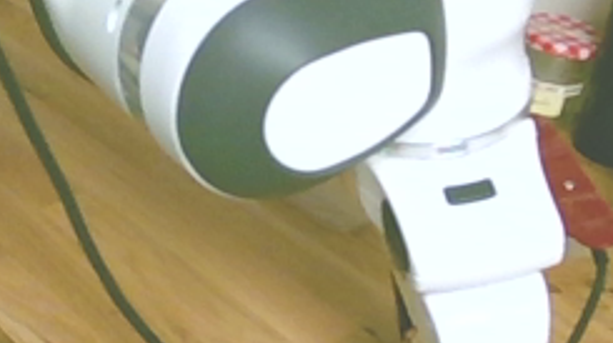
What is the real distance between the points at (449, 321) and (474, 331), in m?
0.011
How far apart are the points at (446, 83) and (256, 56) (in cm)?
8.5
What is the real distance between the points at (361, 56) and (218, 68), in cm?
5.0
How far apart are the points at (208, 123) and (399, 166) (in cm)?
11.5
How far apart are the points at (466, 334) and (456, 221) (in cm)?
4.7
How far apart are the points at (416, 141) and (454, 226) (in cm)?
4.0
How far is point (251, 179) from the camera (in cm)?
35.7
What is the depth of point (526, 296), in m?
0.408
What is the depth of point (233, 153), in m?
0.347
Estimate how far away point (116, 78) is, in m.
0.389
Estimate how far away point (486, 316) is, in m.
0.408
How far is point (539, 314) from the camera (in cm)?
40.8
